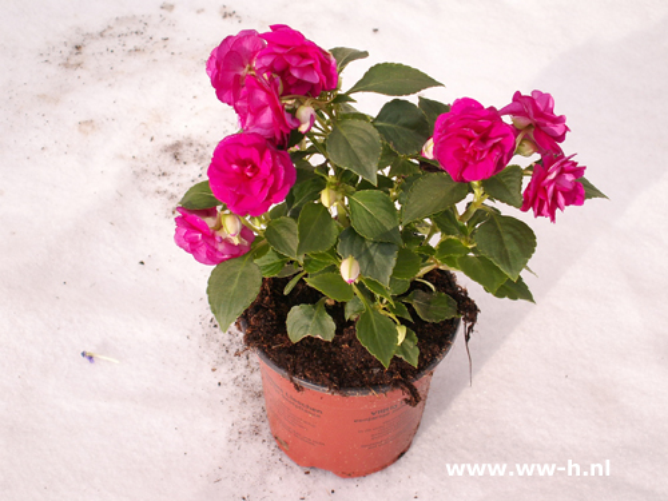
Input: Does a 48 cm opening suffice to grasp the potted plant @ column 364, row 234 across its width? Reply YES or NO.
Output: YES
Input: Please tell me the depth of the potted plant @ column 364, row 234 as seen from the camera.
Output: About 49.1 cm
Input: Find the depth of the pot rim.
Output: About 58.2 cm
